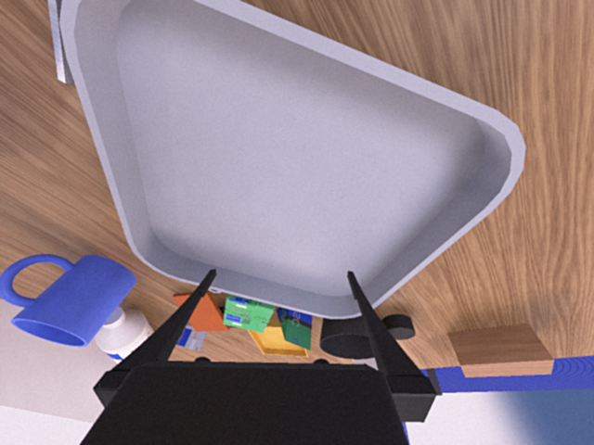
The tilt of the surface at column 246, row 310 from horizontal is 0°.
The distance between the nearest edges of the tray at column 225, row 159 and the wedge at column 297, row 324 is 1.3 inches.
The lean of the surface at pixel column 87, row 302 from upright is 0°.
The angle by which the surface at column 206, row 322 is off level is 15°.
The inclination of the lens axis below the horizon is 49°.
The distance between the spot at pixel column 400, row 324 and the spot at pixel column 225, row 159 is 11.9 inches.
